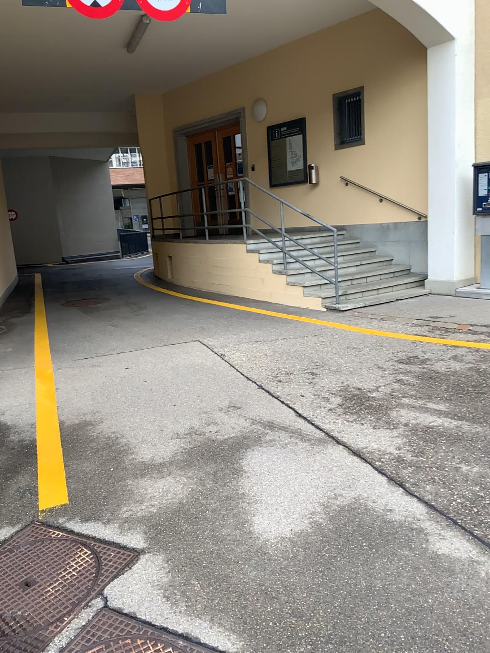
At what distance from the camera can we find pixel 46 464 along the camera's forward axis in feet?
9.25

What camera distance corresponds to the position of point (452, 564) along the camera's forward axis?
7.49 ft

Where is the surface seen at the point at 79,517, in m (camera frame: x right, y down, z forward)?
(-0.85, 1.03, 2.81)

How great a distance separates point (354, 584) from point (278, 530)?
487 millimetres

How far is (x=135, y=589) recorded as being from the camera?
2.26 metres

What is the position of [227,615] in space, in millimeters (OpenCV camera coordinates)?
(-65, 1137, 2088)

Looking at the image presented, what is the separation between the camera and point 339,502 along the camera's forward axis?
2.79 meters

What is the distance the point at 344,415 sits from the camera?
3.81 meters

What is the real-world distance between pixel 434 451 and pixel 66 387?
3.05 metres

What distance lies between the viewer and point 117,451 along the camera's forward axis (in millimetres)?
3502

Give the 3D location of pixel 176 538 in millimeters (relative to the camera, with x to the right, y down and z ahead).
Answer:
(-322, 1040, 2578)

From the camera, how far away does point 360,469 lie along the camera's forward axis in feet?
10.2

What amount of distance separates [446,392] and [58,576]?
2970 millimetres

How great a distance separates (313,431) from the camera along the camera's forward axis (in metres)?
3.61

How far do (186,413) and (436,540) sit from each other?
2.08 m

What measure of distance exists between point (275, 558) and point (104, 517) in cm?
95

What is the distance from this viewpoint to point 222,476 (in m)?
3.11
